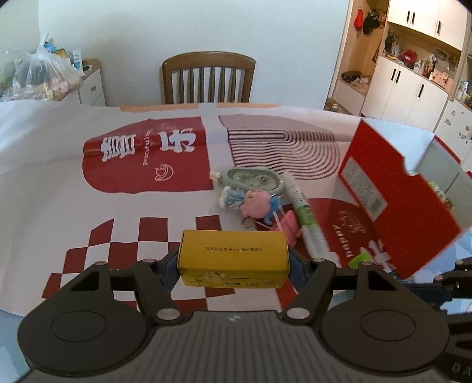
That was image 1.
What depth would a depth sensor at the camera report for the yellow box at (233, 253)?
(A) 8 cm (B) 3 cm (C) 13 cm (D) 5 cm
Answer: C
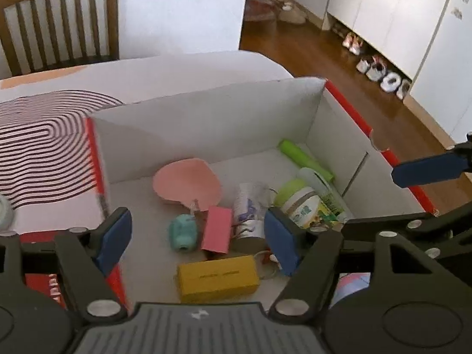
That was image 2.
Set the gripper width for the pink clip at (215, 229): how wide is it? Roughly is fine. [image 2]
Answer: 3 cm.
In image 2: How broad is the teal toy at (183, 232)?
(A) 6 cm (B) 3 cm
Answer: B
